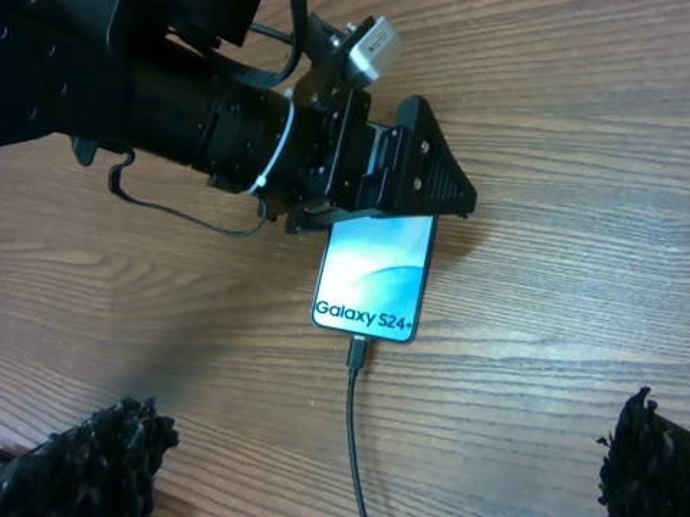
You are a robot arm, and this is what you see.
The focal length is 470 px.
Input: In the approach direction, what's the distance between the fingertips and the phone? Use mm. Roughly is fine.
Output: About 248 millimeters along the axis.
Input: lateral offset of the phone from the gripper fingers? Use mm. Roughly is fine.
Output: Around 9 millimeters left.
